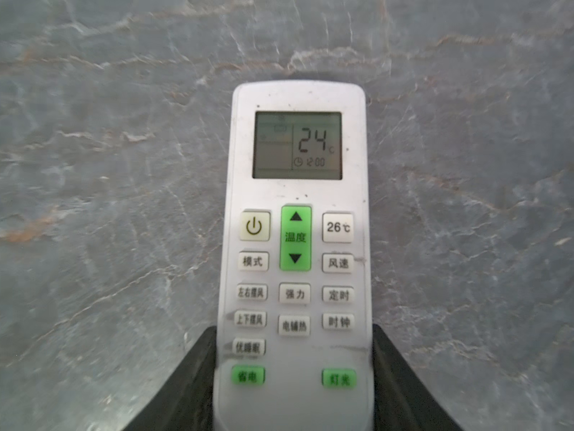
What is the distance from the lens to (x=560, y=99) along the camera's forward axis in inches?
4.83

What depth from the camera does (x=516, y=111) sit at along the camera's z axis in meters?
0.12

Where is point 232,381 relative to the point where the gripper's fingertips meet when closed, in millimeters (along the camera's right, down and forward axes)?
(-18, -2, -24)

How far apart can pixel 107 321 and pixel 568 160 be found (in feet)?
0.79

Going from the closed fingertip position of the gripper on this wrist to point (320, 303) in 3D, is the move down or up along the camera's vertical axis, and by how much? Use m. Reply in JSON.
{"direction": "up", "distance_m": 0.018}

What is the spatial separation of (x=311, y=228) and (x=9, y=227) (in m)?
0.15

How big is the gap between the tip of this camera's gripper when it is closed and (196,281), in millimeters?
52

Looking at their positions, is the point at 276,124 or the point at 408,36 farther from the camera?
the point at 408,36

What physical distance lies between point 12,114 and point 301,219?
0.16 meters

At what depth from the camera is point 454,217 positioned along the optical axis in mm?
117

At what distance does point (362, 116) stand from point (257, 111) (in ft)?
0.14

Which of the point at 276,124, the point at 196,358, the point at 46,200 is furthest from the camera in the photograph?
the point at 46,200

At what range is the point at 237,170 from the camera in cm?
9.4

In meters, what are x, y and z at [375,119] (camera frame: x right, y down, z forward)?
(0.046, -0.047, 0.123)

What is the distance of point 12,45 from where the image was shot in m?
0.13

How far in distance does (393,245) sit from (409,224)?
1.3 cm

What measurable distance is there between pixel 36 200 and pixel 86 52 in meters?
0.08

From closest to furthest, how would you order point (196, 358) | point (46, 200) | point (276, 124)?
point (196, 358) < point (276, 124) < point (46, 200)

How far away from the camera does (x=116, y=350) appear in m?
0.11

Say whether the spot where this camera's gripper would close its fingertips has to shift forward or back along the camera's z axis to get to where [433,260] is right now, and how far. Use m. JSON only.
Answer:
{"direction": "forward", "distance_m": 0.019}

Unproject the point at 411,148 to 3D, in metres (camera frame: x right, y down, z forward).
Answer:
(0.064, -0.033, 0.121)

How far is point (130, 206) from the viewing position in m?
0.12

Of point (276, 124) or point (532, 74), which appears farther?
point (532, 74)

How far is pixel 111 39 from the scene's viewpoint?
0.13 m

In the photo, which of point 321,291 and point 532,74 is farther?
point 532,74

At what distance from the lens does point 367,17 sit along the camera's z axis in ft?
0.42

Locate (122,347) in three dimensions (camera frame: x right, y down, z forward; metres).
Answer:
(-0.075, 0.056, 0.114)
